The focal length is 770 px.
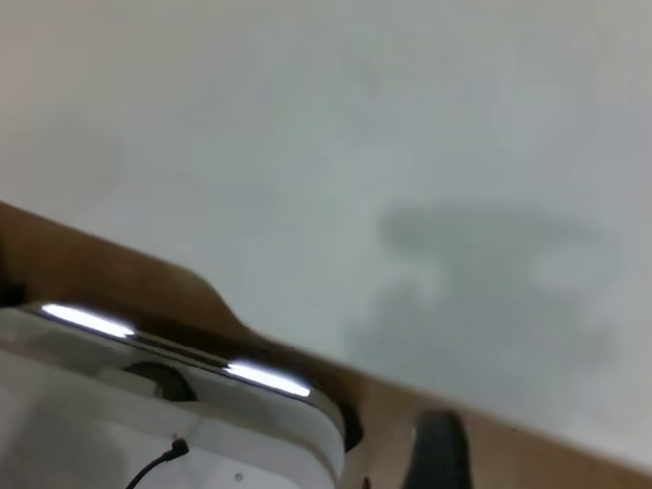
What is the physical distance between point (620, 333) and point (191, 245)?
28.6 cm

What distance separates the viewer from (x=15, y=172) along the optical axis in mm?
510

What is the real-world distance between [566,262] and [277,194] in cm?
19.3

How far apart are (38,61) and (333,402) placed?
739 mm

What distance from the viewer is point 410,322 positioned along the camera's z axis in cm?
50.3

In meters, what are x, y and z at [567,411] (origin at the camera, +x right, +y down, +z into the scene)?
(0.158, 0.109, 0.501)

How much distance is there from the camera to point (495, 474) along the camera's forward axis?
126.4 centimetres

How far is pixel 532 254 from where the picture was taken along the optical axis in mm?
499

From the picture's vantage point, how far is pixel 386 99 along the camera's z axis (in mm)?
500

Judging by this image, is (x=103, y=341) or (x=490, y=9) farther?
(x=103, y=341)

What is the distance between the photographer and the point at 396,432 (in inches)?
48.14

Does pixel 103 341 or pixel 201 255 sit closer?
pixel 201 255

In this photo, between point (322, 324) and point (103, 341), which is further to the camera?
point (103, 341)

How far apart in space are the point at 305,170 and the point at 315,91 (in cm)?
5.1

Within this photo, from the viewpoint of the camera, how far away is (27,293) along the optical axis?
1.338 metres

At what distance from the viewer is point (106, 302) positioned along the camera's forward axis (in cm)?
132.6

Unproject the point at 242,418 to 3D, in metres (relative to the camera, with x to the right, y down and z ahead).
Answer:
(-0.086, 0.180, 0.795)

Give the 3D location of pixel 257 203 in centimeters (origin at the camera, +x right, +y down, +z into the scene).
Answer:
(-4.5, -2.7, 50.5)

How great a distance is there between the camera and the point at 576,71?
49.5cm

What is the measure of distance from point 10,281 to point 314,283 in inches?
38.93

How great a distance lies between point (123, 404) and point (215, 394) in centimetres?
23.4
